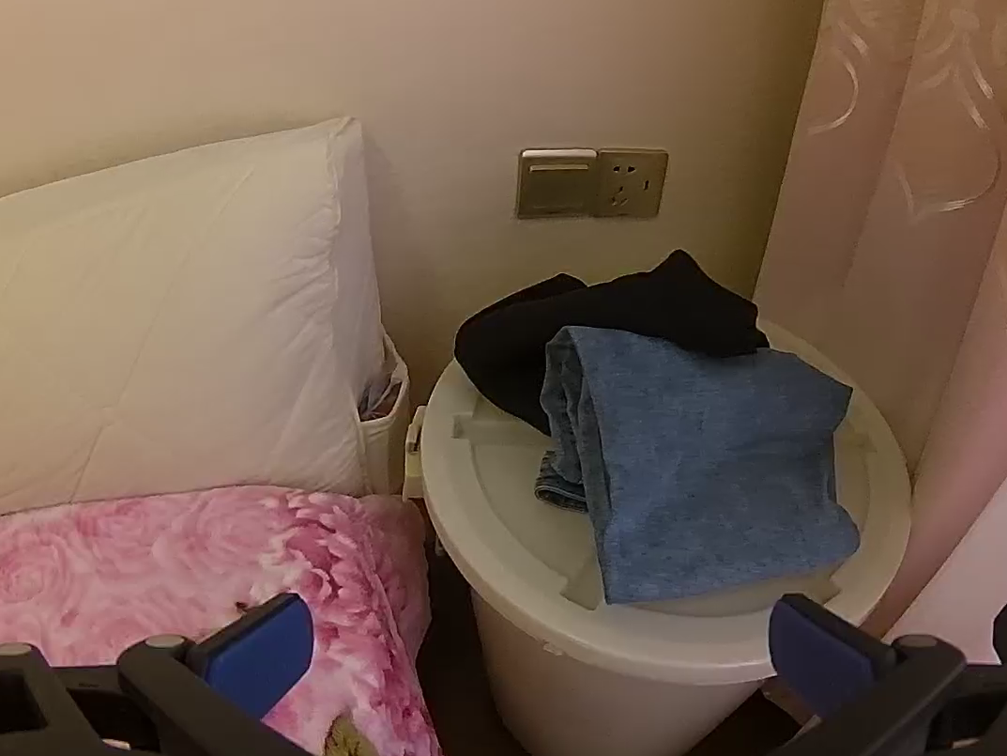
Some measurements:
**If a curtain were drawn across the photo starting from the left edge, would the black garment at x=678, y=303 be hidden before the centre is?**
no

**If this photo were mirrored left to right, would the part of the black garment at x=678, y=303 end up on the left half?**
yes

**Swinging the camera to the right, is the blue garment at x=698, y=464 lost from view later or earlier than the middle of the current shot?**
later

